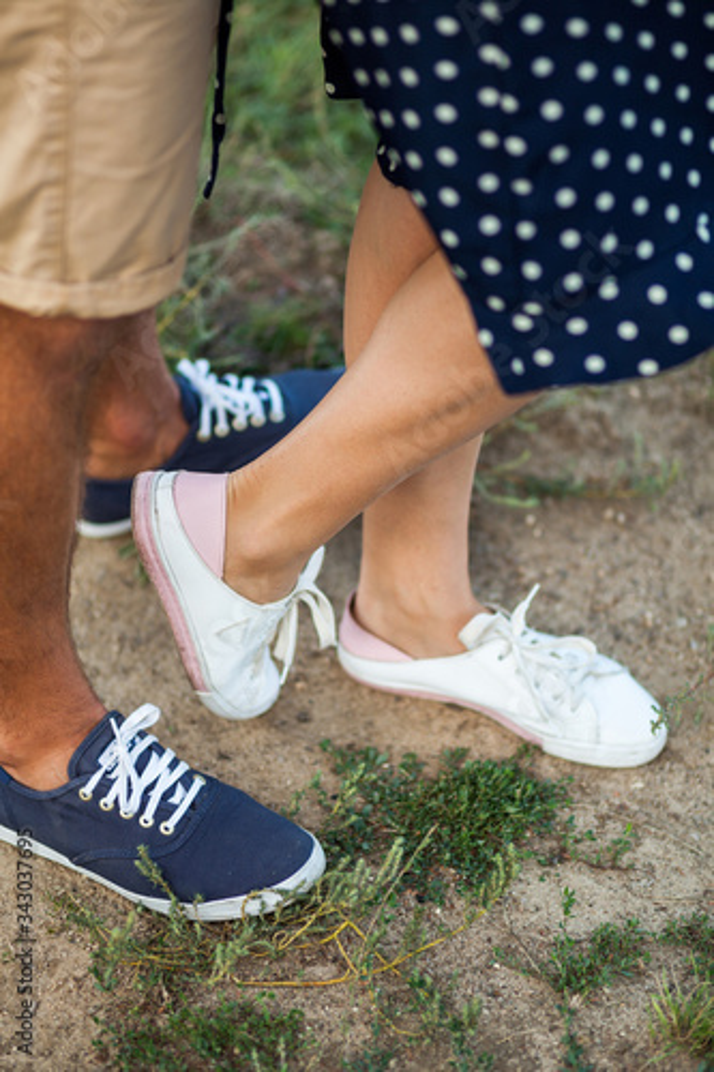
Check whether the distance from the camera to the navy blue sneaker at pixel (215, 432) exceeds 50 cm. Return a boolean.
True

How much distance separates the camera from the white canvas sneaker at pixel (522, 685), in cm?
About 112.3 cm.

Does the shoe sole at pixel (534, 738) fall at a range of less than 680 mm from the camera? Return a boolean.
False

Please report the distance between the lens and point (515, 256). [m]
About 0.862 m.

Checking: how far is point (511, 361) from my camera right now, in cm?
About 88.2 cm.

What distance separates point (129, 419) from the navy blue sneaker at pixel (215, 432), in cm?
About 6.9 cm.

